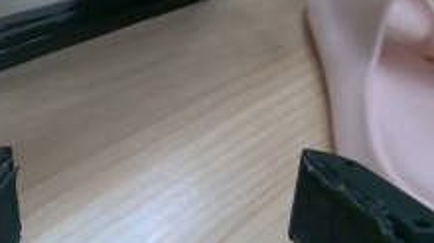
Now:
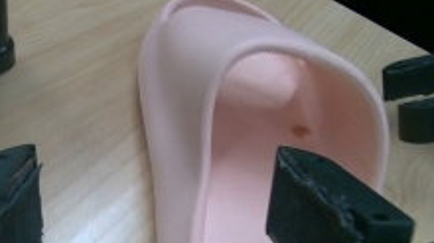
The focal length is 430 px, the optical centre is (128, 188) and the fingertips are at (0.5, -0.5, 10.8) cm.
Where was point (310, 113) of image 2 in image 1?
out of view
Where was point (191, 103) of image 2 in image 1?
[365, 18]
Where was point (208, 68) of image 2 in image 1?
out of view
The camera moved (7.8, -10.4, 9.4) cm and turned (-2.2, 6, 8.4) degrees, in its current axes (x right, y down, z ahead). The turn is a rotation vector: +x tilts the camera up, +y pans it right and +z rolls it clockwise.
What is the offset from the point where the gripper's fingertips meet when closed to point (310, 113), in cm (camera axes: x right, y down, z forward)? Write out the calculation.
In image 1: out of view, so can't triangulate
Depth ≈ 23.1 cm
Right of the camera = (x - centre x) · depth / focal length = (310 - 128) · 23.1 / 430 = 9.8 cm
Down from the camera = (y - centre y) · depth / focal length = (113 - 188) · 23.1 / 430 = -4.0 cm
From the fingertips = (right, down, depth) - fingertips = (9.8, -4.0, 23.1) - (0.5, -0.5, 10.8) = (9.3, -3.5, 12.3) cm
Between the fingers? no
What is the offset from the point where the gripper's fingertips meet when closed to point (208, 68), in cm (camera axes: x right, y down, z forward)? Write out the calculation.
In image 1: out of view, so can't triangulate
Depth ≈ 17.6 cm
Right of the camera = (x - centre x) · depth / focal length = (208 - 128) · 17.6 / 430 = 3.3 cm
Down from the camera = (y - centre y) · depth / focal length = (68 - 188) · 17.6 / 430 = -4.9 cm
From the fingertips = (right, down, depth) - fingertips = (3.3, -4.9, 17.6) - (0.5, -0.5, 10.8) = (2.8, -4.4, 6.8) cm
Between the fingers? no
